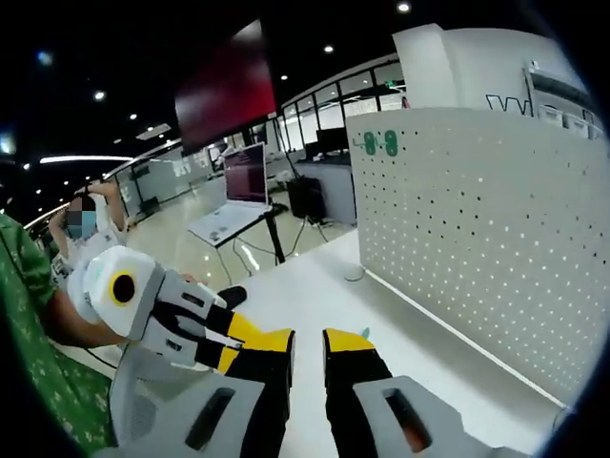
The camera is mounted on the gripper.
Tell me the distance between the spot at [269, 303] and the spot at [393, 206]. Give it in m.
0.352
In this picture, how far from the camera is the spot at [261, 255]? Give it in m.
2.347
Tell me how far it is between the spot at [261, 255] and the spot at [404, 159]. Give it in m.
2.215
Depth reading at the spot at [393, 206]? Give it in m.
0.343
The spot at [404, 159] further away than the spot at [166, 196]? Answer yes or no.
no
quick q: the spot at [269, 303] under 0.7 m from the cam? Answer yes or no.
yes
What's the depth of the spot at [310, 392] in this frame? Give it in m.
0.255
